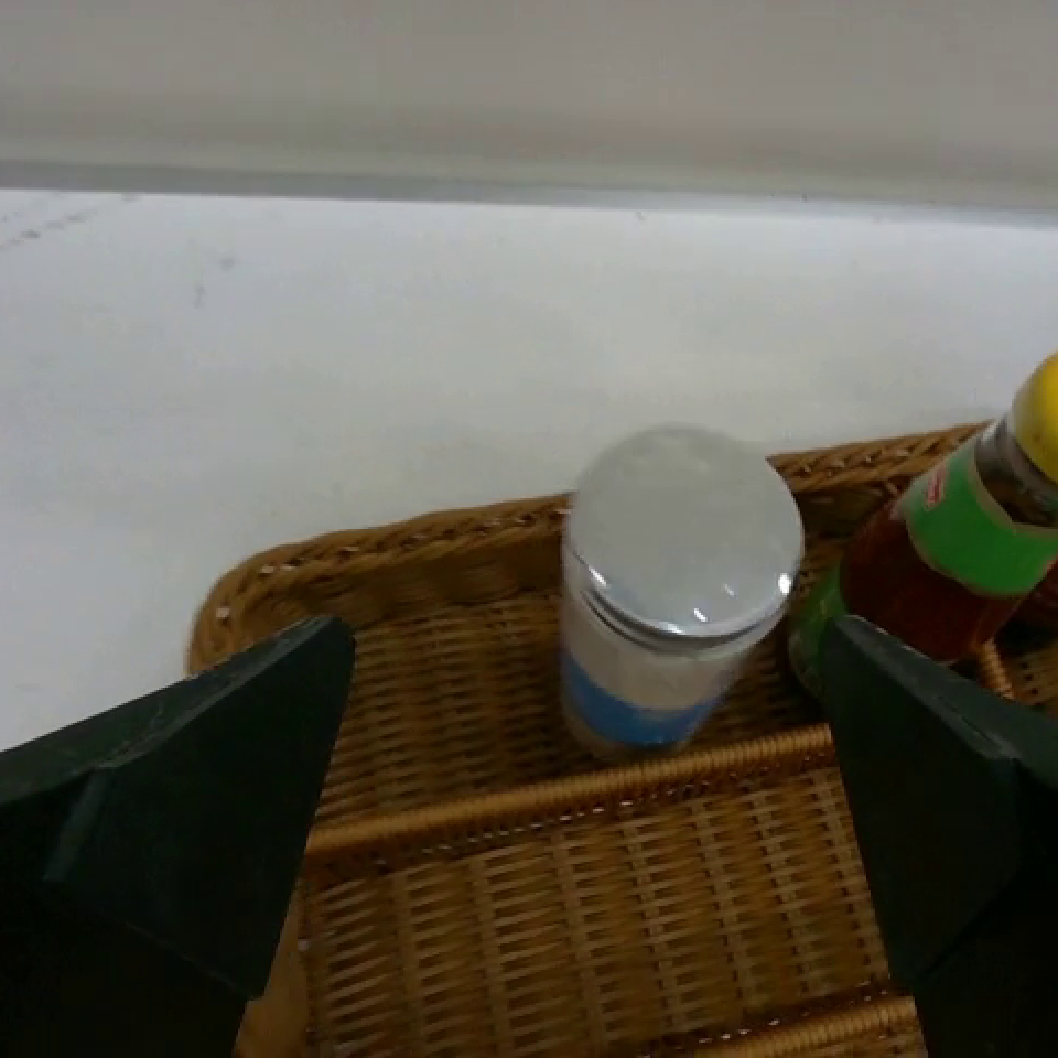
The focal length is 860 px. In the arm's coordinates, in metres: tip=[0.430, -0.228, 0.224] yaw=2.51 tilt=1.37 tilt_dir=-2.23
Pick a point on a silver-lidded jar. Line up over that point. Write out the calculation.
Silver-lidded jar: pixel (679, 578)
Spot straight below the gripper: (546, 797)
Offset right in the picture: about 0.027 m
Offset up in the picture: about 0.032 m
Picture right, in the arm's axes = (cos(yaw), sin(yaw)) = (cos(2.51), sin(2.51)) = (-0.807, 0.590)
Picture up, in the arm's axes = (-sin(yaw), cos(yaw)) = (-0.590, -0.807)
Move = offset right * picture right + offset up * picture up = 0.027 * (-0.807, 0.590) + 0.032 * (-0.590, -0.807) = (-0.041, -0.010) m
Goal = tip + move = (0.430, -0.228) + (-0.041, -0.010) = (0.389, -0.238) m
Length of the move = sqrt((-0.041)^2 + (-0.010)^2) = 0.042 m
Lined up already (within 0.02 m)? 0.042 >= 0.02, so no
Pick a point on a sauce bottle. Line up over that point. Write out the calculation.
Sauce bottle: pixel (999, 519)
Spot straight below the gripper: (546, 797)
Offset right in the picture: about 0.105 m
Offset up in the picture: about 0.047 m
Picture right, in the arm's axes = (cos(yaw), sin(yaw)) = (cos(2.51), sin(2.51)) = (-0.807, 0.590)
Picture up, in the arm's axes = (-sin(yaw), cos(yaw)) = (-0.590, -0.807)
Move = offset right * picture right + offset up * picture up = 0.105 * (-0.807, 0.590) + 0.047 * (-0.590, -0.807) = (-0.112, 0.024) m
Goal = tip + move = (0.430, -0.228) + (-0.112, 0.024) = (0.318, -0.204) m
Length of the move = sqrt((-0.112)^2 + 0.024^2) = 0.115 m
Lined up already (within 0.02 m)? 0.115 >= 0.02, so no
